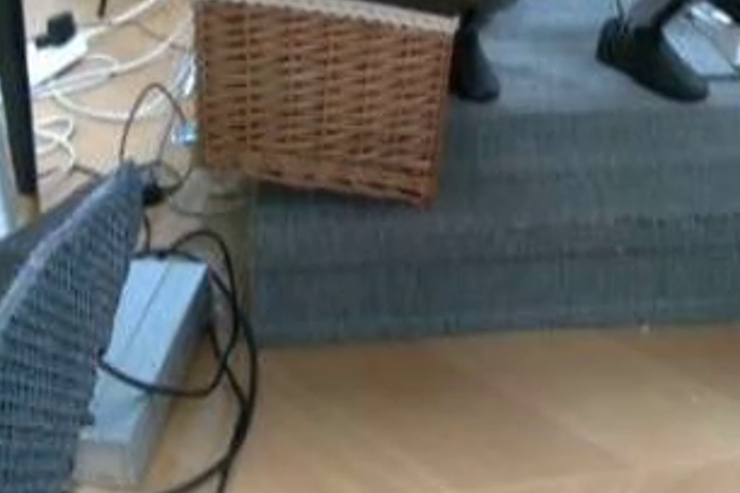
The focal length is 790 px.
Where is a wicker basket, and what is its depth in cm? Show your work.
Pixel: (322, 90)
Endpoints: (202, 75), (444, 110)
Apparent span = √((444 − 202)² + (110 − 75)²) = 245 px
Real span ≈ 28.5 cm
Depth = focal length × real span ÷ apparent span = 790 × 28.5 ÷ 245 = 91.9 cm
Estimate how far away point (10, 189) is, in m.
1.069
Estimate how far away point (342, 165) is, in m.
0.954
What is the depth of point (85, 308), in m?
0.103
